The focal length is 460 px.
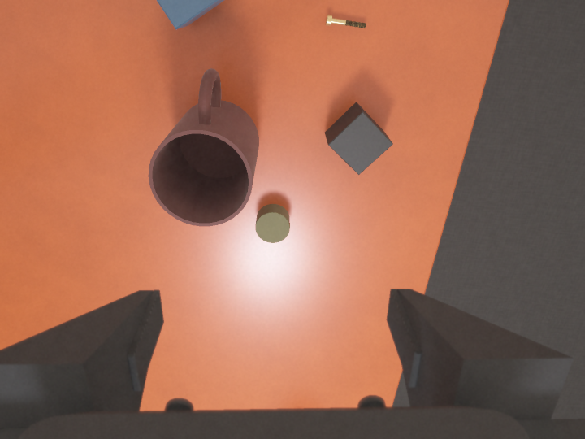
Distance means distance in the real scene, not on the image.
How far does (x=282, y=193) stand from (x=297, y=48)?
5.72 inches

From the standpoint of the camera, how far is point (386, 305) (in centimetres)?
55.2

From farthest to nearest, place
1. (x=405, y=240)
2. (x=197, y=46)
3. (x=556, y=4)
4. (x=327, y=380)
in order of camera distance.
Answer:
(x=556, y=4)
(x=327, y=380)
(x=405, y=240)
(x=197, y=46)

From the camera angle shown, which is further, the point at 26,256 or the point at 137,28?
the point at 26,256

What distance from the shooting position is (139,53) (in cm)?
42.3

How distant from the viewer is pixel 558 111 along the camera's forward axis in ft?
3.839

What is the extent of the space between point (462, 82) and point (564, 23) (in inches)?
33.91

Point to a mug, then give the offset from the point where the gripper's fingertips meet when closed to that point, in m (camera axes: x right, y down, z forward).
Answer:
(206, 162), offset (-0.082, -0.082, 0.332)

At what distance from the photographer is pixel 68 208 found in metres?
0.490

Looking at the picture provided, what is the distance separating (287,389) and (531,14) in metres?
1.007

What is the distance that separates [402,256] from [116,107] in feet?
1.112

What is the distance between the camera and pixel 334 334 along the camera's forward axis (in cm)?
57.1

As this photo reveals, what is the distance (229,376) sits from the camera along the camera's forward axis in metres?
0.599

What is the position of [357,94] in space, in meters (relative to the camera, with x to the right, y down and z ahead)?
(0.062, -0.119, 0.442)

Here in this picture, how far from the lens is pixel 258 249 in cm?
51.6

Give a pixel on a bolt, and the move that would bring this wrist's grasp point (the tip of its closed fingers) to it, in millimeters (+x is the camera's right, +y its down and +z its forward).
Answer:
[343, 22], offset (49, -198, 273)

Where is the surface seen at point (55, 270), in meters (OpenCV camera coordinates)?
(-0.269, 0.058, 0.524)

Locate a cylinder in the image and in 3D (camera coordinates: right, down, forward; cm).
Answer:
[272,223], at (-2.1, 0.4, 47.7)

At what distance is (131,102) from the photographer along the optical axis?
1.451 feet

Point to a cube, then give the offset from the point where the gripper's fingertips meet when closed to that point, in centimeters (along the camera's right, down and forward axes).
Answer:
(357, 138), offset (6.4, -9.8, 28.4)

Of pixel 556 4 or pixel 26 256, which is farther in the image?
pixel 556 4
